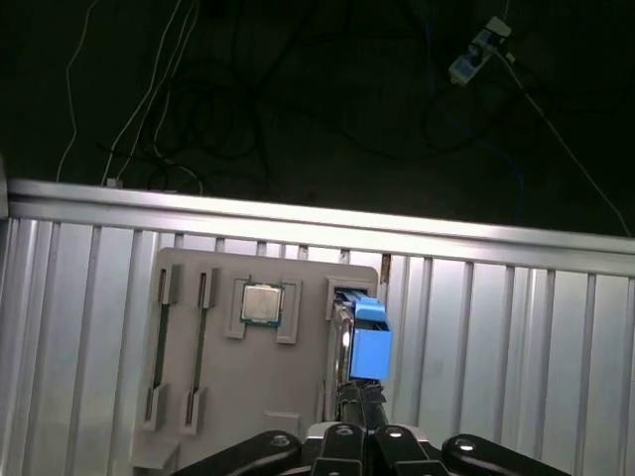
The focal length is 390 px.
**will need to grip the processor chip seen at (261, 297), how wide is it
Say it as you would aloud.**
Three centimetres

